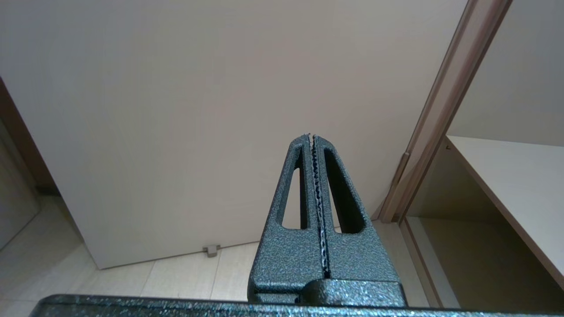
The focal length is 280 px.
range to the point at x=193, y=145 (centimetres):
65.4
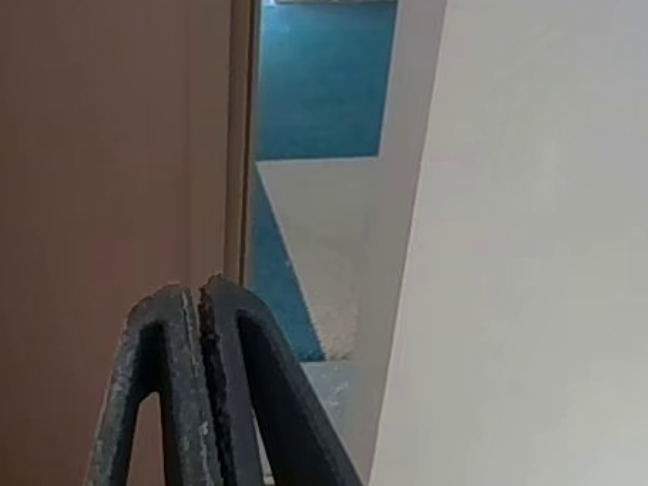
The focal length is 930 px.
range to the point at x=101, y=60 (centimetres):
82.2
